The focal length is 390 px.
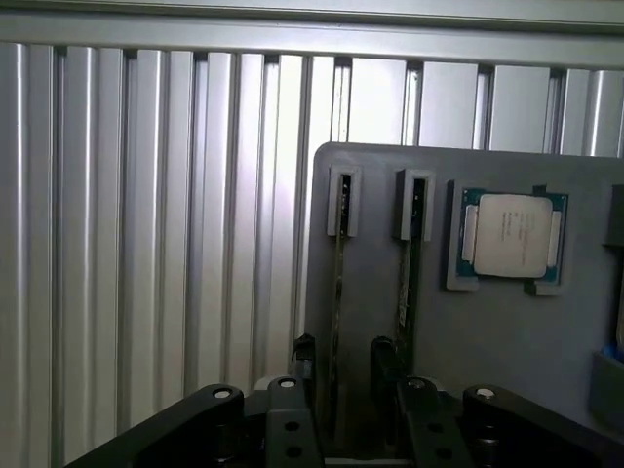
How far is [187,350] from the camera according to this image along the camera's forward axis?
22.4cm

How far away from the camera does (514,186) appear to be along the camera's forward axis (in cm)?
20.5

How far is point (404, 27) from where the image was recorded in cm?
21.4

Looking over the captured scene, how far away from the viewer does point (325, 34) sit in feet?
0.692

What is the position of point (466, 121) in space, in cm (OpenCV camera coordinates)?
(8.6, -6.5, 21.2)

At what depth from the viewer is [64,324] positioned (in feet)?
0.736

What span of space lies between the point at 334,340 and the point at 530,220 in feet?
0.389

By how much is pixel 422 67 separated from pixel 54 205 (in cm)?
22.5

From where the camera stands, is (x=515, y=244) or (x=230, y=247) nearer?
(x=515, y=244)

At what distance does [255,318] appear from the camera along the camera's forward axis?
8.80 inches

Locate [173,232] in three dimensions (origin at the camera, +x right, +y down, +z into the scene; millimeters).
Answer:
(-79, -3, 220)

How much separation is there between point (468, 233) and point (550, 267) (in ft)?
0.154

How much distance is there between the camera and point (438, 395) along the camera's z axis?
104 mm

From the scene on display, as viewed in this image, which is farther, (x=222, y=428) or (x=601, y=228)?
(x=601, y=228)

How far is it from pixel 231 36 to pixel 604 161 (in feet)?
0.707

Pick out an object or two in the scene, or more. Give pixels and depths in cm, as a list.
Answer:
- ribbed metal table (146,245): 22.1 cm
- grey holder plate (487,341): 21.2 cm
- processor chip (507,235): 19.4 cm

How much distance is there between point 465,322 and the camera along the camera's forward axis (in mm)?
211

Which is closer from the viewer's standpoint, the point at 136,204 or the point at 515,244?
the point at 515,244
